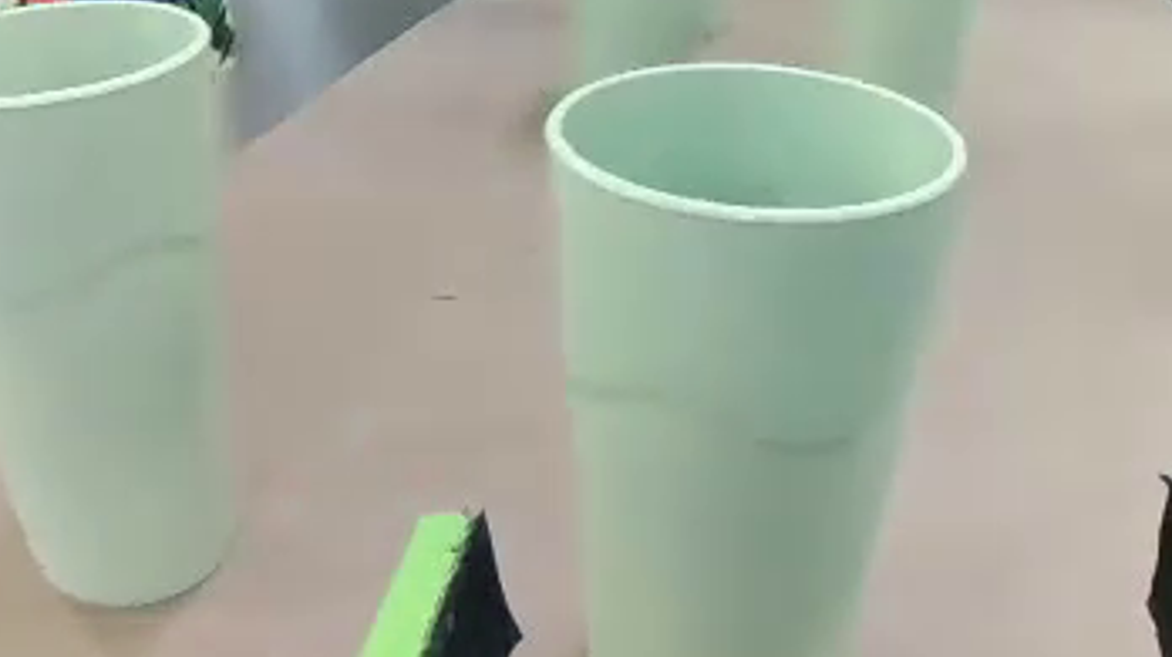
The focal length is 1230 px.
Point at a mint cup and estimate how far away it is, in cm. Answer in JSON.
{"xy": [749, 392], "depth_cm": 23.8}
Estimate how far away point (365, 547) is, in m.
0.36
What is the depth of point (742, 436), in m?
0.24
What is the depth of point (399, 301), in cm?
50.2
